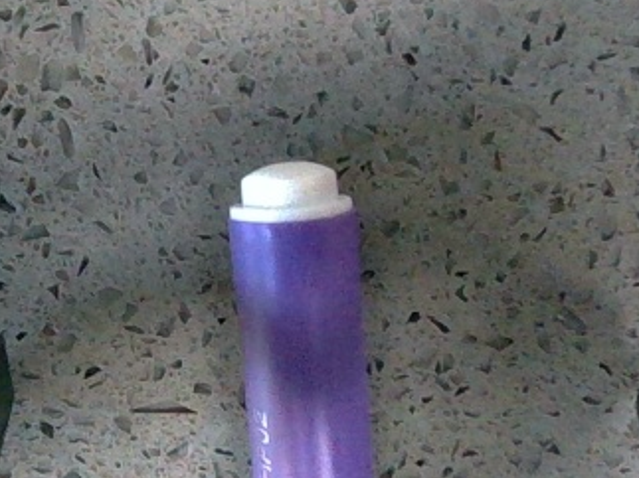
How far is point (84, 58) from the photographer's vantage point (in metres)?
0.099

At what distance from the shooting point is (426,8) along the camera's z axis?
10.4 cm

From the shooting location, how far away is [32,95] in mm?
99

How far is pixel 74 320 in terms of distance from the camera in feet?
0.338

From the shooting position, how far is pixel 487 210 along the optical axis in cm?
10.8

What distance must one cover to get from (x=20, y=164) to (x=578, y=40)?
7.5 cm

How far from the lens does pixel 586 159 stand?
0.108m

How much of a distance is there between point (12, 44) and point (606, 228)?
0.270ft

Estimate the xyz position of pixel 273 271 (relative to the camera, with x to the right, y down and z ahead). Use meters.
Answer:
(-0.006, 0.004, 0.094)

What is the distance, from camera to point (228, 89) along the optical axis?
10.2cm

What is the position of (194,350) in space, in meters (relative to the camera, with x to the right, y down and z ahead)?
(-0.017, 0.015, 0.105)

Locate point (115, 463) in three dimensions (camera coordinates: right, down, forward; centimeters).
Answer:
(-2.8, 3.0, 10.6)

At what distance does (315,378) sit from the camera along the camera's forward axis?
9.6 centimetres

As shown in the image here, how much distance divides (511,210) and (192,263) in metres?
0.043

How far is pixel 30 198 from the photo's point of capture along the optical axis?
0.101m

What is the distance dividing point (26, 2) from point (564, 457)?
0.094m

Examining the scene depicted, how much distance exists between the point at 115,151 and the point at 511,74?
53 millimetres
